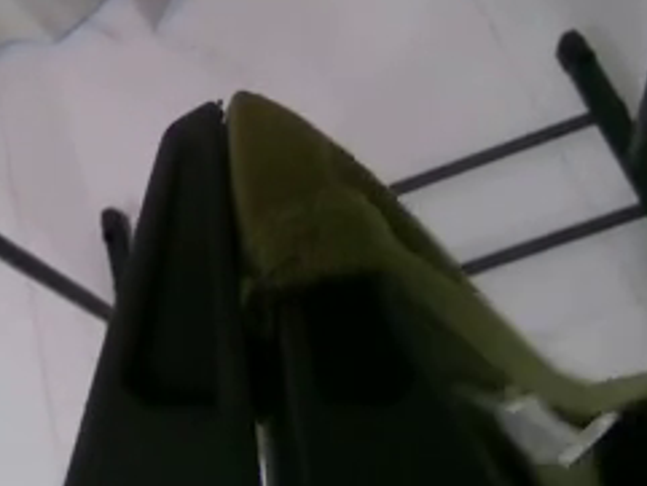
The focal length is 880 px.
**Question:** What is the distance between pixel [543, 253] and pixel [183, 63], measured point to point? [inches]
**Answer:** 25.1

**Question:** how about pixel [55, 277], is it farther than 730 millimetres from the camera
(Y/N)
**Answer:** Y.

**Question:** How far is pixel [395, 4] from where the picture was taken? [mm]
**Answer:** 1391

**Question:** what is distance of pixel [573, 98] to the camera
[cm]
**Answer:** 129.0

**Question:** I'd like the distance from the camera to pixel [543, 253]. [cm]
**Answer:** 122.2

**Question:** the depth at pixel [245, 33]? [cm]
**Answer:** 142.4

